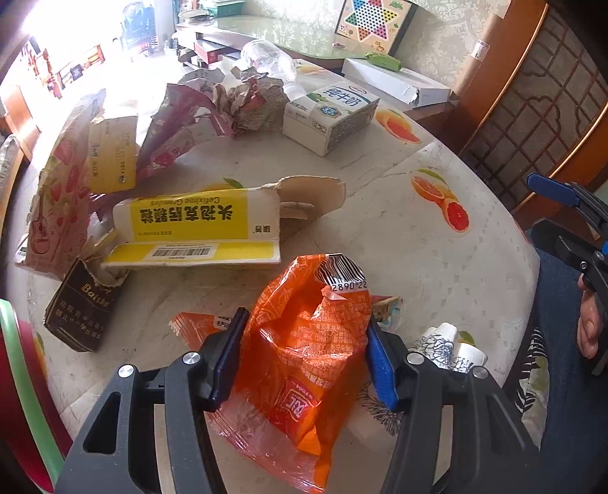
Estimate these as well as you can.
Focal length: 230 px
> What distance separates the orange snack bag @ 304,361 from the desk @ 399,228, in centimetres? Answer in JSON.
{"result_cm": 14.0}
> What depth would a depth sensor at the camera report for the milk carton @ 330,114, in centimetres? Answer in JSON.
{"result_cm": 18.0}
> Which one's further back, the desk @ 399,228 or the torn yellow medicine box @ 198,228? Answer in JSON.
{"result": "desk"}
